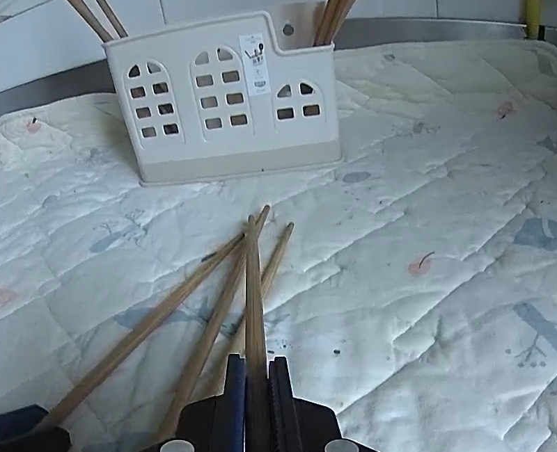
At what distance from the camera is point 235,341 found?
21.2 cm

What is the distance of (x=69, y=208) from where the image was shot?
377mm

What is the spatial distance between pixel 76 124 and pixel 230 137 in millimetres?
288

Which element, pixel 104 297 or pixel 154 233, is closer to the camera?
pixel 104 297

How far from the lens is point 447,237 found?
26.4 cm

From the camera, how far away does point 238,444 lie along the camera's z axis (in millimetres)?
82

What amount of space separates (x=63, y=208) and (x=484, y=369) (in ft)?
1.24

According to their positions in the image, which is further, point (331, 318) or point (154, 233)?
point (154, 233)

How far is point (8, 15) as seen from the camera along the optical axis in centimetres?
48.0

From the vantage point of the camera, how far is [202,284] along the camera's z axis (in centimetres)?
25.5

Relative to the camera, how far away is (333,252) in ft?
0.88

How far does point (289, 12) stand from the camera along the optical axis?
36.1 cm

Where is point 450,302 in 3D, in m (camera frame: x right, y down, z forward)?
(0.092, 0.039, 0.214)

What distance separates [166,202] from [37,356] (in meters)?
0.18

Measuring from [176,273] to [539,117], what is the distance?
0.44 meters

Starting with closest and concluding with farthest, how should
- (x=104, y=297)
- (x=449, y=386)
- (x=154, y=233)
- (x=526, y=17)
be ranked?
1. (x=449, y=386)
2. (x=104, y=297)
3. (x=154, y=233)
4. (x=526, y=17)

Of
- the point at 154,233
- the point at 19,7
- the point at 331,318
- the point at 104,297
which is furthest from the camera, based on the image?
the point at 19,7

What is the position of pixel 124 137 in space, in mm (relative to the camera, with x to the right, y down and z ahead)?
(-198, -119, 528)

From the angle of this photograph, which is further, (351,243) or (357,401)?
(351,243)

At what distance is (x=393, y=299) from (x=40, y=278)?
0.813 ft

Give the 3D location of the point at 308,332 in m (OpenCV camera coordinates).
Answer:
(0.015, 0.053, 0.210)

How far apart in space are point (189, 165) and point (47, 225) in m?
0.14

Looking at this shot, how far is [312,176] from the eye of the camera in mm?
361
